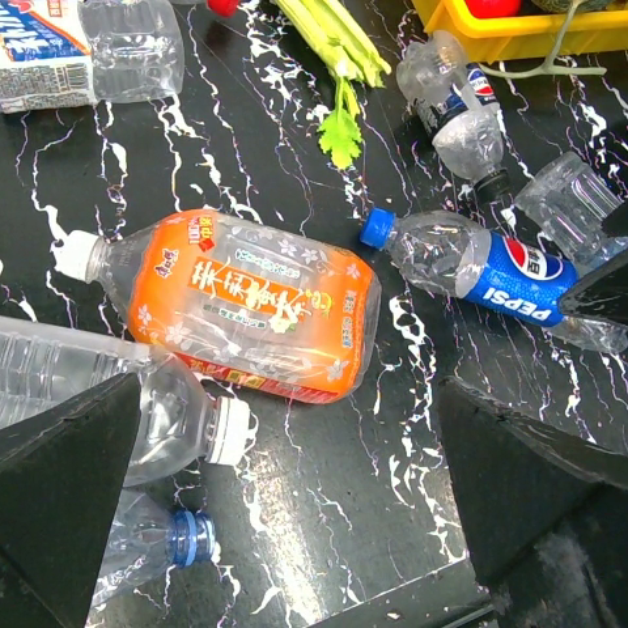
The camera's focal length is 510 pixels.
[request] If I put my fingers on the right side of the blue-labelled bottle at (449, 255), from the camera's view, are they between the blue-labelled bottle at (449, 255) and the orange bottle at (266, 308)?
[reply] no
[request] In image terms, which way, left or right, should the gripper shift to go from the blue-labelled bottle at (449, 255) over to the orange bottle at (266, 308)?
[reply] left
